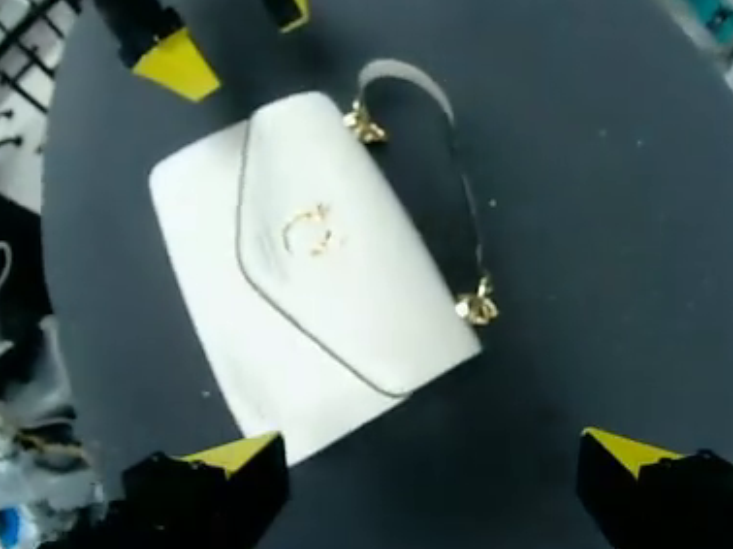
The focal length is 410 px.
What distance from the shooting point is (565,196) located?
0.841ft

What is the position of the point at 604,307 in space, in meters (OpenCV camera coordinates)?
(0.153, 0.021, 0.234)

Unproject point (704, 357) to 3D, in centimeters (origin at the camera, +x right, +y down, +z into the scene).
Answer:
(23.5, 5.9, 21.3)

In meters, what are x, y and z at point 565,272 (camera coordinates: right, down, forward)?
(0.128, -0.002, 0.244)

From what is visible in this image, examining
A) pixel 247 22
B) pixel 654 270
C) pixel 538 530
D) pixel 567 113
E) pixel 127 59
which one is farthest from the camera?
pixel 247 22

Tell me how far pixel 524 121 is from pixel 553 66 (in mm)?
70

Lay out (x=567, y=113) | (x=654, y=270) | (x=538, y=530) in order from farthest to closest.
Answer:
(x=567, y=113)
(x=654, y=270)
(x=538, y=530)

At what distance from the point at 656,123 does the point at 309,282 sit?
299 millimetres

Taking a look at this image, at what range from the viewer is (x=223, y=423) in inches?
10.00

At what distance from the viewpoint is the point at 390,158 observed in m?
0.280

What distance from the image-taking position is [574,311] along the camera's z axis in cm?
23.7

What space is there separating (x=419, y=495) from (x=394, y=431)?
0.044 m

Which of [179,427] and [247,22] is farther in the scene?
[247,22]

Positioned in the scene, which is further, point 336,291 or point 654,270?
point 654,270

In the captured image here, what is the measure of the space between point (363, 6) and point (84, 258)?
1.104 ft

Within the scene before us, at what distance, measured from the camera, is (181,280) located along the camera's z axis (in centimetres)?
22.1

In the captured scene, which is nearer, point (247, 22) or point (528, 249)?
point (528, 249)

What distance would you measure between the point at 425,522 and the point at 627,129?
324 millimetres

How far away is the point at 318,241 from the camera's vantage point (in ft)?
0.703

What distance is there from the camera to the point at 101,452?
26.3cm

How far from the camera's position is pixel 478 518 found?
0.216 meters

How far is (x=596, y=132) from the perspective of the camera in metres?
0.265

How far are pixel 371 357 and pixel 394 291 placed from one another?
3.5cm
